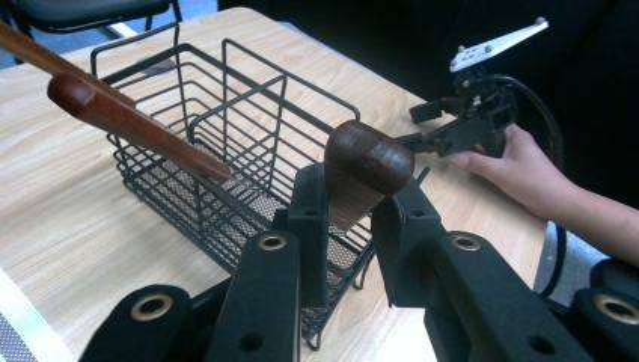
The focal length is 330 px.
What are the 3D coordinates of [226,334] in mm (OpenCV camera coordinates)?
(-14, 23, 49)

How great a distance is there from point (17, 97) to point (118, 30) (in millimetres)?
1442

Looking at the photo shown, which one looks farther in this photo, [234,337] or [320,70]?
[320,70]

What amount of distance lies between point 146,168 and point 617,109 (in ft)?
3.806

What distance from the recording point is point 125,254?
0.863 feet

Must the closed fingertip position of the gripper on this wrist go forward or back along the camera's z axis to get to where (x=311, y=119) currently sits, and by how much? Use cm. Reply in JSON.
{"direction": "forward", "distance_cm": 10.3}

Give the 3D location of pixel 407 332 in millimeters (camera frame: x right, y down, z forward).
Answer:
(71, 122, 264)

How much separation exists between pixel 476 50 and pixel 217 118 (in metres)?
0.293

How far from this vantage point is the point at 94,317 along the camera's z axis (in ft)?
0.752

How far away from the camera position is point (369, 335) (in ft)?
0.844

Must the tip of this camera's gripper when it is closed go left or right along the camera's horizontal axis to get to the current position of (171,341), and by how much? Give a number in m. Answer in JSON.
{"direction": "left", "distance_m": 0.032}

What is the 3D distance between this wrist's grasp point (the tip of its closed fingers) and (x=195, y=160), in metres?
0.079

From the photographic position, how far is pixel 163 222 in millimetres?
288

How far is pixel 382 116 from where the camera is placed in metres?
0.462

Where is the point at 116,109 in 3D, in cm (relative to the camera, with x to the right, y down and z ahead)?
(-6.4, -2.3, 10.2)

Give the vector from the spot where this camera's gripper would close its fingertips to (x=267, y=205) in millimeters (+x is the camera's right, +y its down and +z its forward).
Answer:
(-60, 16, 206)

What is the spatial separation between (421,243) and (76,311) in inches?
10.22

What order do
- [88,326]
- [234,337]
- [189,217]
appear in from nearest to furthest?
[234,337], [88,326], [189,217]

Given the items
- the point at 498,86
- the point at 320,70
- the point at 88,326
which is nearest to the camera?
the point at 88,326

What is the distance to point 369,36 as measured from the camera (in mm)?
1236

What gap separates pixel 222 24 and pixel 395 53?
0.824 metres

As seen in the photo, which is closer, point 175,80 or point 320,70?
point 175,80

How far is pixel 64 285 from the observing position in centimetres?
23.9

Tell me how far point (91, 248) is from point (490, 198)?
1.344ft

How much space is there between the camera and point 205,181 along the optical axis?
168mm

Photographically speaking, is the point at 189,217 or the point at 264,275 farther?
the point at 189,217

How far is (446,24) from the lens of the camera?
3.447 feet
